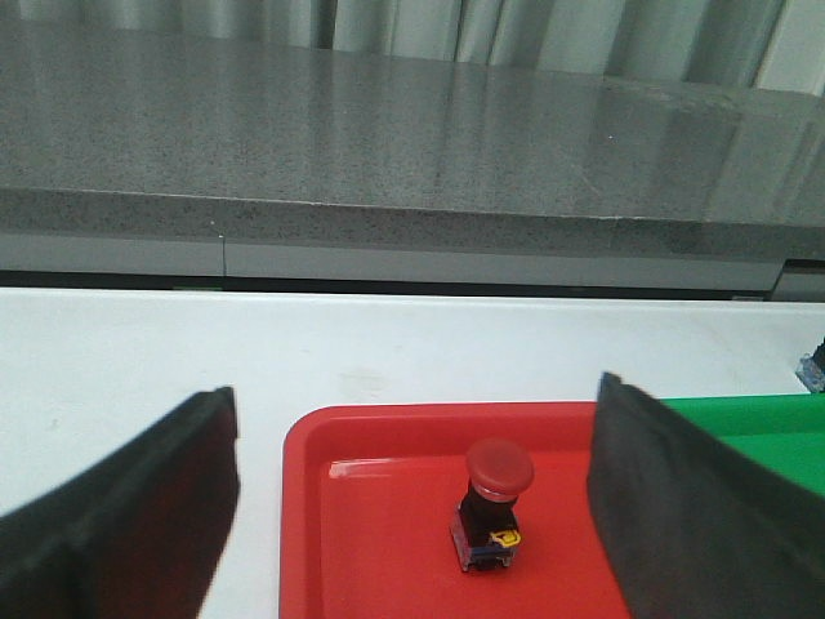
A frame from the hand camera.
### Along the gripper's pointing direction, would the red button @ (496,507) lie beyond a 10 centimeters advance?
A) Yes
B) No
A)

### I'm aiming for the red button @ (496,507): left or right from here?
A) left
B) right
B)

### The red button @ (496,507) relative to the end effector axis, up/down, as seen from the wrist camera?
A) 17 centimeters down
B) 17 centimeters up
A)

